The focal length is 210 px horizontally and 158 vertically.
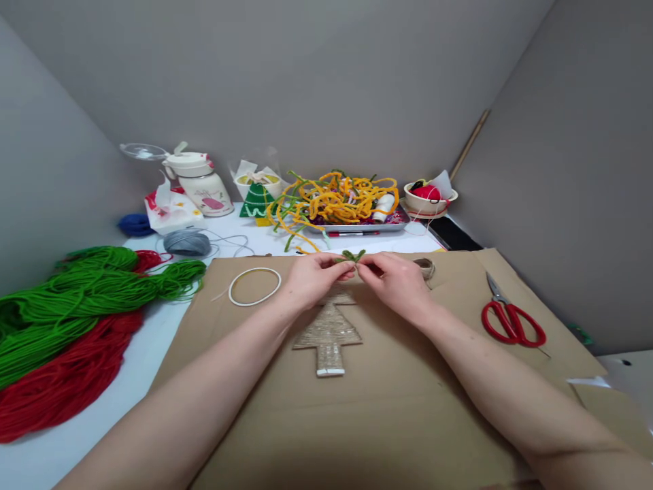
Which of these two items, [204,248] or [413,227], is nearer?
[204,248]

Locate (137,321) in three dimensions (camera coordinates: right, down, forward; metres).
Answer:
(-0.278, 0.151, 0.336)

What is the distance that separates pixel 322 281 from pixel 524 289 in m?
0.388

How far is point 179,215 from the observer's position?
0.477 metres

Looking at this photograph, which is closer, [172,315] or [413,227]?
[172,315]

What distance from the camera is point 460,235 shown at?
53.8 cm

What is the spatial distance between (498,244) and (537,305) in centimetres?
18.0

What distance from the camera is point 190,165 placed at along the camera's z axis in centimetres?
45.4

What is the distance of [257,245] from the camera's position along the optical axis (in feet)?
1.552

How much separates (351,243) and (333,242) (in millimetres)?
40

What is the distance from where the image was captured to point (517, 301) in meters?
0.351

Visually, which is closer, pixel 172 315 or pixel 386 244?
pixel 172 315

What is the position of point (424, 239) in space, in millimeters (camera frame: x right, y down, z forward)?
(237, -16, 493)

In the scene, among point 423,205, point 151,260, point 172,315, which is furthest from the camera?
point 423,205

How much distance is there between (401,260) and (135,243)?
1.826ft

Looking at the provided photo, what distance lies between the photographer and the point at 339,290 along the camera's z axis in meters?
0.358

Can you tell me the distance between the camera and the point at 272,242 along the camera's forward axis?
1.595 ft

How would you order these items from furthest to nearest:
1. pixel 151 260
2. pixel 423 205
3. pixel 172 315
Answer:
pixel 423 205, pixel 151 260, pixel 172 315

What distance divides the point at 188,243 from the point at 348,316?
33.2 centimetres

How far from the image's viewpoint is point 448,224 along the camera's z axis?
581 millimetres

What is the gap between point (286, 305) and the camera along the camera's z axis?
0.828 feet

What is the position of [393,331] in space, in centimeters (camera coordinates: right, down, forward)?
(10.3, 17.5, 31.5)

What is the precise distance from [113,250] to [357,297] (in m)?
0.413
